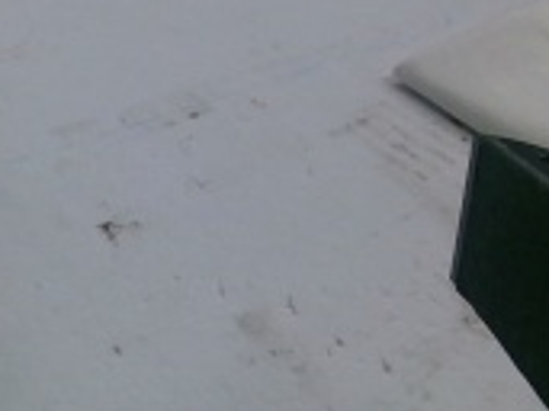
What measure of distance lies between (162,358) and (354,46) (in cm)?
22.8

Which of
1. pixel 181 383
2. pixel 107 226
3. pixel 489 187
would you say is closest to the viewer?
pixel 489 187

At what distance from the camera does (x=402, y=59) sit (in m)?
0.36

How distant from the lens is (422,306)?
226 millimetres

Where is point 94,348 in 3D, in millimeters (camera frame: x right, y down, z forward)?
(-46, 36, 175)

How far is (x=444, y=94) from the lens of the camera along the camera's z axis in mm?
331

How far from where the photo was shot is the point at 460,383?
0.21 meters

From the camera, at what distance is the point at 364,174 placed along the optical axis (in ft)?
0.89

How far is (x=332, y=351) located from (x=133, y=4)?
0.20 m

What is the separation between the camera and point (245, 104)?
0.939 feet

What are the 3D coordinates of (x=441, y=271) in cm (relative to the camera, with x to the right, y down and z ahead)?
(5.3, 2.1, 24.1)

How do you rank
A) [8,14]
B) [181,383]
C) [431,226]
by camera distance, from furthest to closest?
[8,14]
[431,226]
[181,383]

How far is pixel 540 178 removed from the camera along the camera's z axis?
95 mm

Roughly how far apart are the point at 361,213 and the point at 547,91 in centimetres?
15.6

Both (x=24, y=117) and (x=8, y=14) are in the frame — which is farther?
(x=8, y=14)

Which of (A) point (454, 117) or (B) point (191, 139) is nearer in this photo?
(B) point (191, 139)

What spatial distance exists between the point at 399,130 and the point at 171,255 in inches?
5.38

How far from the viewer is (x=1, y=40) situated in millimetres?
268

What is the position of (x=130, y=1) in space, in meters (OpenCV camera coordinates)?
(-0.070, -0.099, 0.327)

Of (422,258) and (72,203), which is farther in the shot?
(422,258)

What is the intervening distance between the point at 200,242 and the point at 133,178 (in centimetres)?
3.4

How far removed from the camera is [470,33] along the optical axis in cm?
38.1
